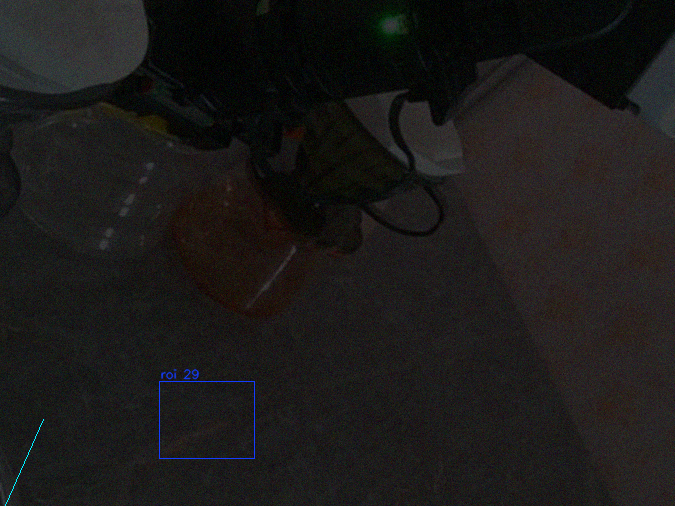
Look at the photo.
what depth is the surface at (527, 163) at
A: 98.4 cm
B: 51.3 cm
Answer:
A: 98.4 cm
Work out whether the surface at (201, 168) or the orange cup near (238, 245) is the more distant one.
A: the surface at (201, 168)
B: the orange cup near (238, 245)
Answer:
A: the surface at (201, 168)
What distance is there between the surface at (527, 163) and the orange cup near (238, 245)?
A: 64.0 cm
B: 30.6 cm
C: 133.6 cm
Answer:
A: 64.0 cm
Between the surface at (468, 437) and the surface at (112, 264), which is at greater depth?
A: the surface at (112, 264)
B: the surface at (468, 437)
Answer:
B: the surface at (468, 437)
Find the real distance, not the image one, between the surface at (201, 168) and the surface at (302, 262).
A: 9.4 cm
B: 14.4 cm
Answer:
B: 14.4 cm
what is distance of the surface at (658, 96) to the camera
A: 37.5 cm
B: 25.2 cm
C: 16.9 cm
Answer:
B: 25.2 cm
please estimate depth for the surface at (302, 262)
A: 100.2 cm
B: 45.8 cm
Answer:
B: 45.8 cm
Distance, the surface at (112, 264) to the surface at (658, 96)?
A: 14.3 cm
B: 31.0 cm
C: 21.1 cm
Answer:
B: 31.0 cm
